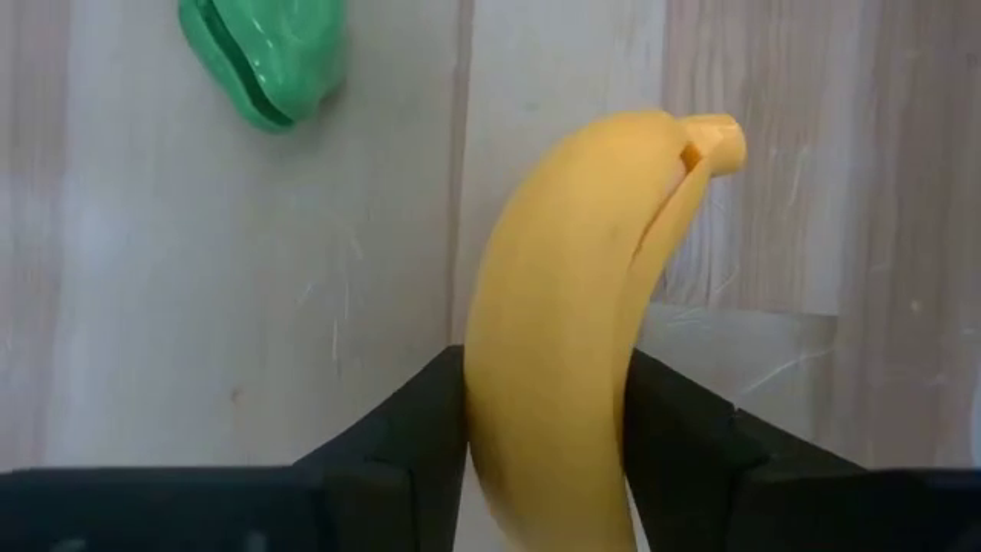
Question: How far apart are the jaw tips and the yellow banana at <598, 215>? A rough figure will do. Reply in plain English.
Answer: The distance from the fingertips to the yellow banana at <598, 215> is 0.04 meters.

